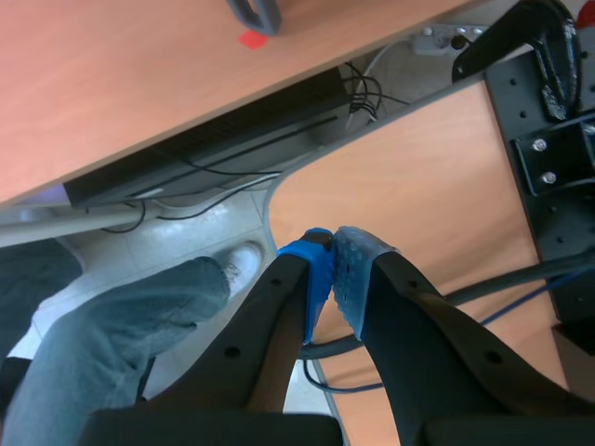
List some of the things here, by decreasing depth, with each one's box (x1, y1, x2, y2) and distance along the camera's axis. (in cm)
- white sneaker: [219, 242, 263, 298]; 108.7 cm
- white power strip: [410, 24, 488, 57]; 100.0 cm
- black cable: [303, 360, 384, 394]; 38.6 cm
- red object: [240, 31, 268, 50]; 36.3 cm
- black cable: [298, 251, 595, 360]; 31.3 cm

